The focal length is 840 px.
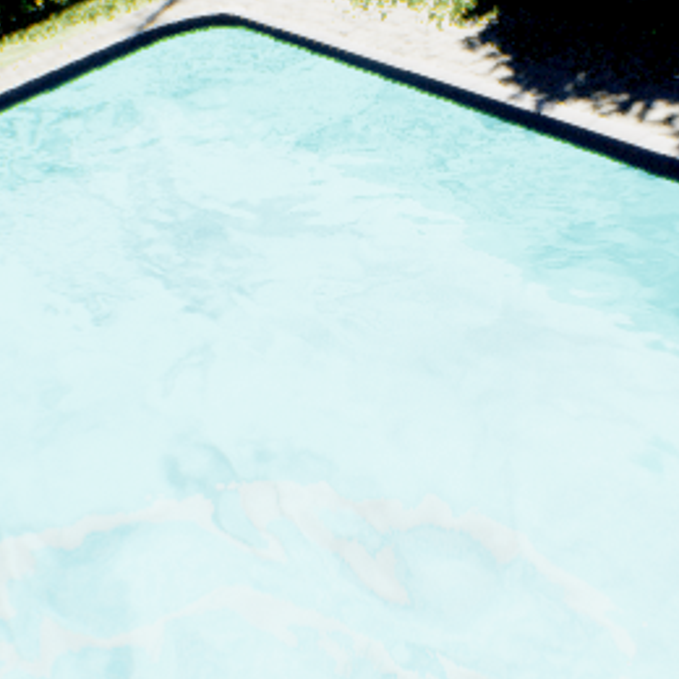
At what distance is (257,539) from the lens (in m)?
9.84

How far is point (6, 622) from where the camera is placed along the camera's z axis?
33.4 feet

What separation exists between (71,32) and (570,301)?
1790 centimetres

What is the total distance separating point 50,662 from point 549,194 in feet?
28.2

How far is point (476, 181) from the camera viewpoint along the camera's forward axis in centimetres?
1366

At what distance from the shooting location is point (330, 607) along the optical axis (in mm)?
8293

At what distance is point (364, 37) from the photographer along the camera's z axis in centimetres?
1557

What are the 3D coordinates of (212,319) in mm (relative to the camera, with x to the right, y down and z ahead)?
(-2110, -380, 14251)

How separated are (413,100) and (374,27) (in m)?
2.76

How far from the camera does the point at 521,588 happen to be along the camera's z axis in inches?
320

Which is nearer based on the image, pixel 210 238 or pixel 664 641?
pixel 664 641

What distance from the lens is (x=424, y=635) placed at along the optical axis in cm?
775

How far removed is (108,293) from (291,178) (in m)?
4.60

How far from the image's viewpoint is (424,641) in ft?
25.3

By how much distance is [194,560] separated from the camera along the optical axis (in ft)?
32.6

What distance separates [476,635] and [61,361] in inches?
382

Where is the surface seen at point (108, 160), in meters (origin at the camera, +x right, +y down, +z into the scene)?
(-6.00, -4.74, 21.86)

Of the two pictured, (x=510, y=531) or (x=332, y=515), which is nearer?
(x=510, y=531)

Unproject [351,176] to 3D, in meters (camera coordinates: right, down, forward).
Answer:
(0.27, -3.43, 17.14)

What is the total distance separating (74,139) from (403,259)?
1142 cm

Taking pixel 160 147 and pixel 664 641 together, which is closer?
pixel 664 641

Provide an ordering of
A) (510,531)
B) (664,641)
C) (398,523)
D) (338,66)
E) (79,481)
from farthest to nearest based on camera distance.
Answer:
(338,66)
(79,481)
(398,523)
(510,531)
(664,641)

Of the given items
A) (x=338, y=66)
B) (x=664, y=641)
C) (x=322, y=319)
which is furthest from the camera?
(x=338, y=66)
